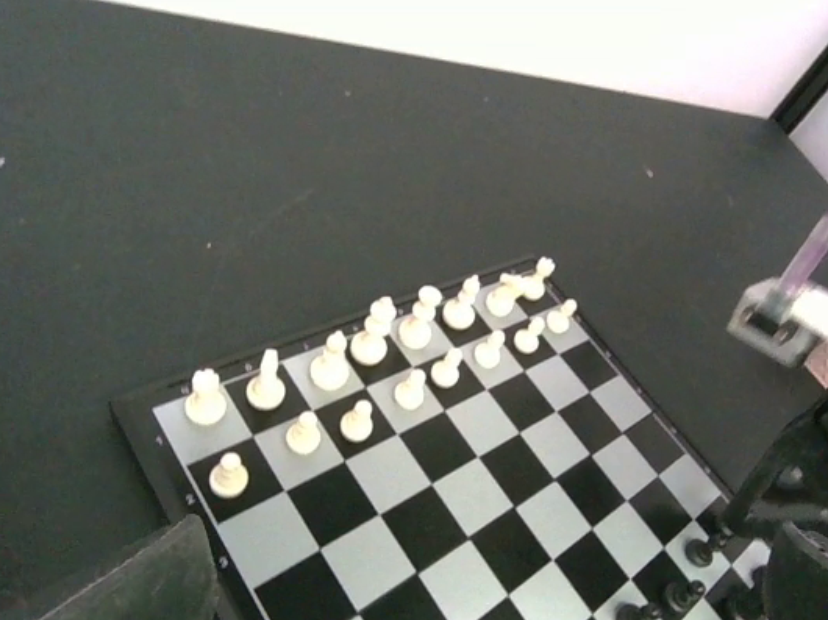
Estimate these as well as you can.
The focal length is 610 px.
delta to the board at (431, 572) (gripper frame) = 3 cm left, then 14 cm down, then 14 cm forward
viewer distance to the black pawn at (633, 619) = 29 cm
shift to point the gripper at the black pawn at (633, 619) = 7 cm right, then 17 cm down
